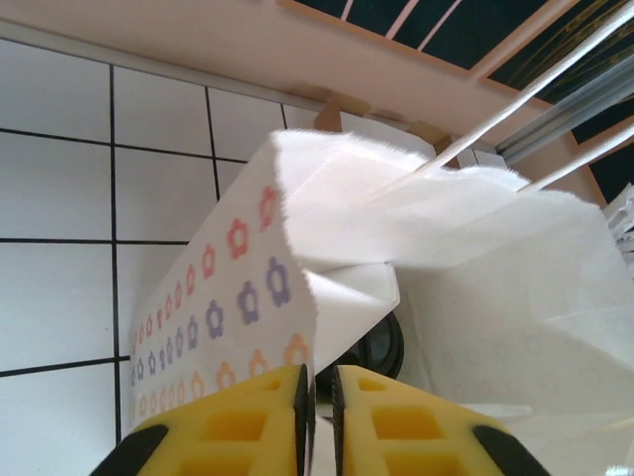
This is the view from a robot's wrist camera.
farther item, the spot at (78, 389) vs the spot at (601, 105): The spot at (601, 105).
farther item, the spot at (55, 434) vs the spot at (555, 413): The spot at (55, 434).
farther item, the spot at (164, 93) vs the spot at (24, 143): The spot at (164, 93).
the spot at (55, 434)–the spot at (164, 93) distance: 334 millimetres.
